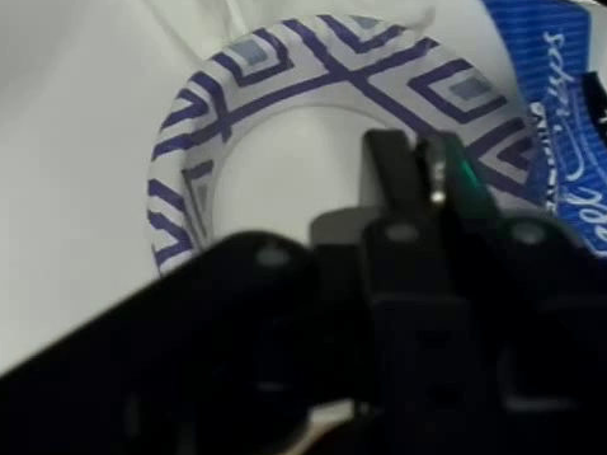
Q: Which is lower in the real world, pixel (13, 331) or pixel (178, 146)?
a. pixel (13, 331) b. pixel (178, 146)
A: a
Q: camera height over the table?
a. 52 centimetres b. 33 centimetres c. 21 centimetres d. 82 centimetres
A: b
